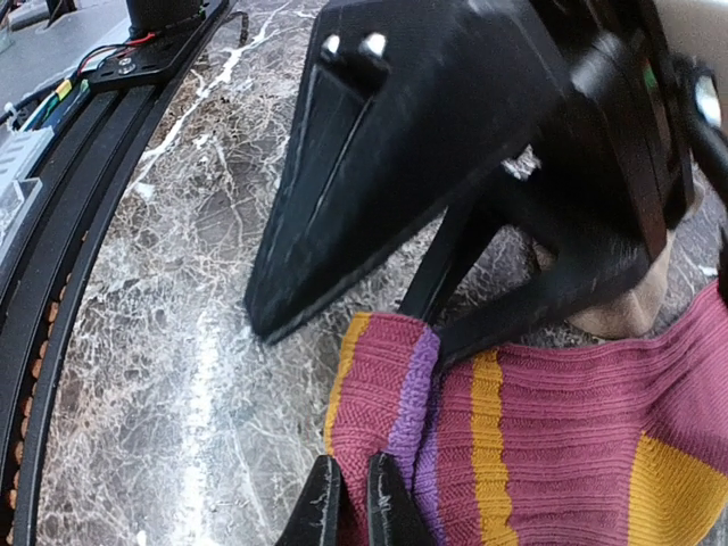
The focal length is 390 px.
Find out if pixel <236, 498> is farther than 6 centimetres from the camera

Yes

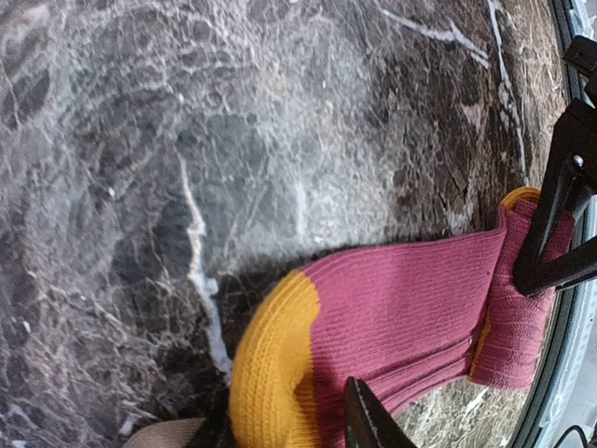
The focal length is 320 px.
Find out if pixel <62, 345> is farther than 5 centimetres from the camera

Yes

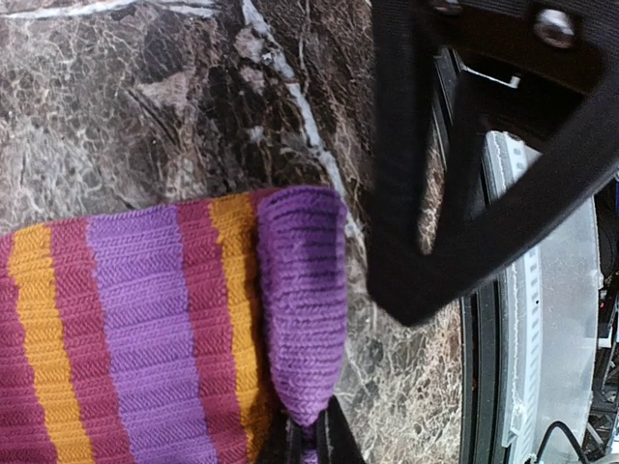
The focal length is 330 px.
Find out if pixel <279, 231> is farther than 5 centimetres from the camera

Yes

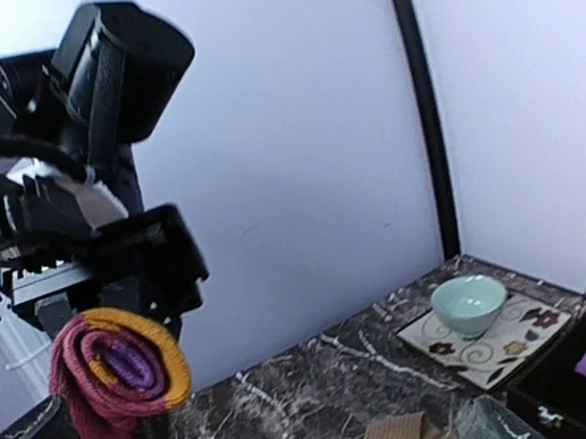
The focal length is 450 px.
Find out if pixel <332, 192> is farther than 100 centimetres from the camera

No

